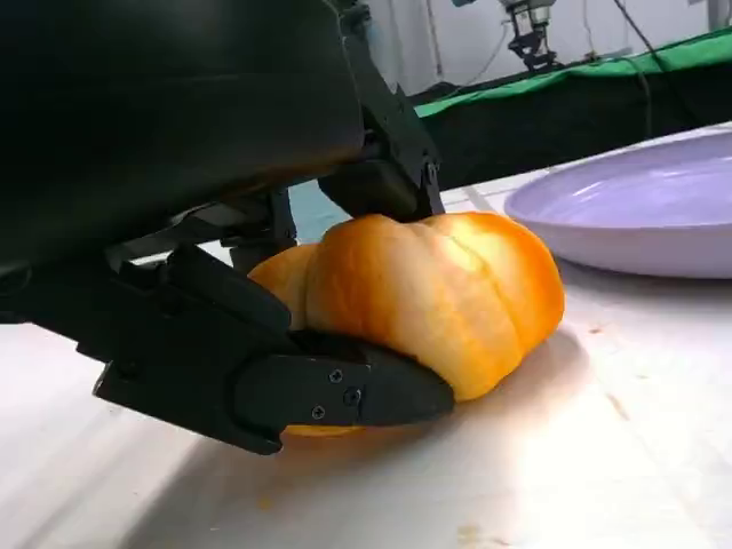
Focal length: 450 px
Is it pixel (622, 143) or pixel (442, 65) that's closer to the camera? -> Pixel (622, 143) is closer.
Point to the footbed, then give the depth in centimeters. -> I don't see the footbed anywhere in the frame.
